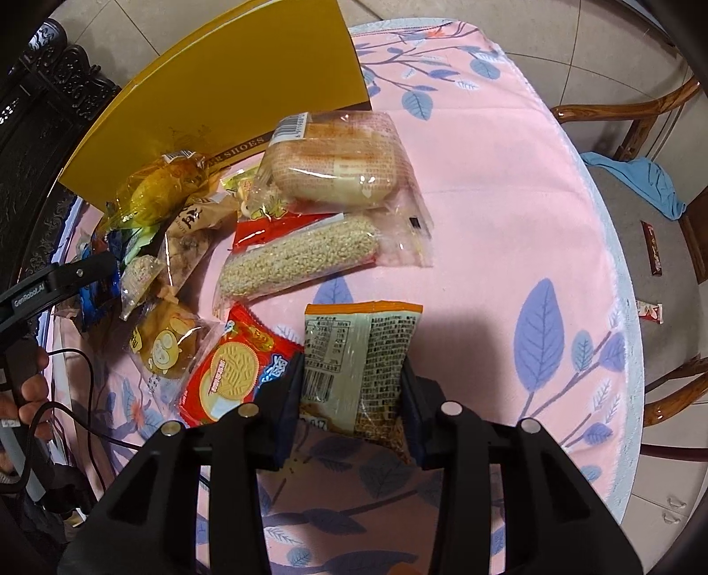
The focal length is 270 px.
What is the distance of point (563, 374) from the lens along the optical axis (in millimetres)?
104

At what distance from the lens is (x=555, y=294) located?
118 millimetres

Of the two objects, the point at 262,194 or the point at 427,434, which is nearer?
the point at 427,434

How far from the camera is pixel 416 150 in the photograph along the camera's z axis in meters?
0.168

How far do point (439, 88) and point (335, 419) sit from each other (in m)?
0.261

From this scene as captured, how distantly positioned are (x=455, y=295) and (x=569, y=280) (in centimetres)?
7.2

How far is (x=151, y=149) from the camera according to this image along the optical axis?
6.52 inches

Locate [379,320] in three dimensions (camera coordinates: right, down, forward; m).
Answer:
(0.012, 0.014, 0.123)

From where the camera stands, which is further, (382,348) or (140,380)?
(140,380)

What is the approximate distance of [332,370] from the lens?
10.9 centimetres

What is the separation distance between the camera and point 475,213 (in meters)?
0.144

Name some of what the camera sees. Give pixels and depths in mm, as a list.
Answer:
- pink cloth (487,186): 147 mm
- grey-green packet (359,358): 111 mm
- red biscuit pack (235,367): 127 mm
- wrapped bread roll (332,164): 125 mm

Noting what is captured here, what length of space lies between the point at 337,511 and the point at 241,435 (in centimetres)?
9.8

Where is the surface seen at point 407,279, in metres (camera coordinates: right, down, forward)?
(0.030, -0.005, 0.143)

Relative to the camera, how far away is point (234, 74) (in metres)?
0.128

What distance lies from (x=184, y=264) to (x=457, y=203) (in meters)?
0.177

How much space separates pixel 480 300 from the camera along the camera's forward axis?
5.09 inches

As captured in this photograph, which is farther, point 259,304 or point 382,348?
point 259,304
